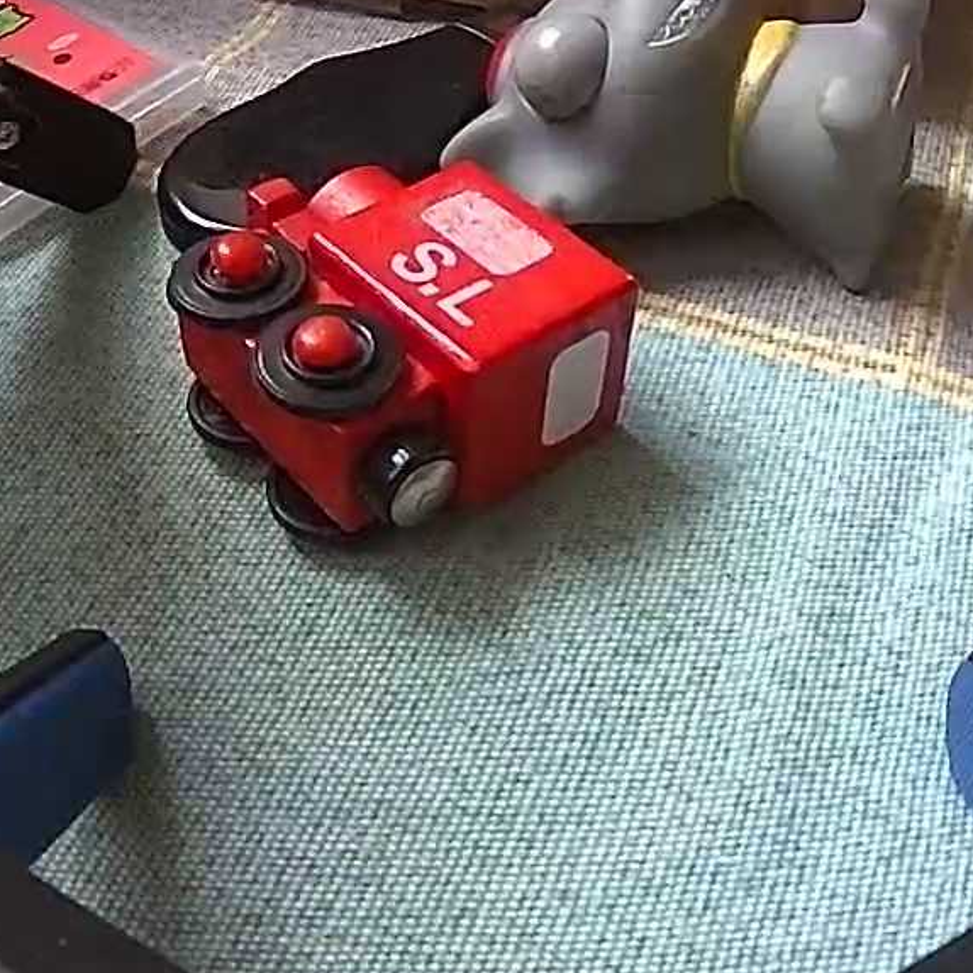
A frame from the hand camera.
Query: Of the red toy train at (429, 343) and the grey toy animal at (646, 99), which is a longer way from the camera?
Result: The grey toy animal
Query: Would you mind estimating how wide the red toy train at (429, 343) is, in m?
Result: Approximately 0.059 m
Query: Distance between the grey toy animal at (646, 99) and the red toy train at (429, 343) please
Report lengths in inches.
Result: Approximately 2.3 in
